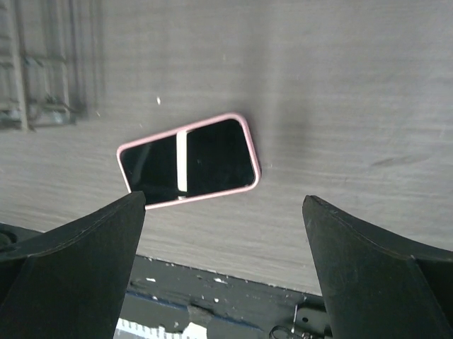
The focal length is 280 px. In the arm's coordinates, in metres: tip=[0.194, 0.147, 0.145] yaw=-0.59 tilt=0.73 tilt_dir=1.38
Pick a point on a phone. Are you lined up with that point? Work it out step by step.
Phone: at (203, 159)
Spot straight below the gripper: (268, 162)
Offset right in the picture ~ -0.063 m
Offset up in the picture ~ 0.001 m
Picture right, in the arm's axes = (cos(yaw), sin(yaw)) = (cos(-0.59), sin(-0.59)) = (0.831, -0.556)
Picture up, in the arm's axes = (-sin(yaw), cos(yaw)) = (0.556, 0.831)
Move = offset right * picture right + offset up * picture up = -0.063 * (0.831, -0.556) + 0.001 * (0.556, 0.831) = (-0.052, 0.036) m
Goal = tip + move = (0.194, 0.147) + (-0.052, 0.036) = (0.142, 0.183) m
Distance to move = sqrt((-0.052)**2 + 0.036**2) = 0.063 m
Lined up (within 0.02 m)? 0.063 >= 0.02, so no
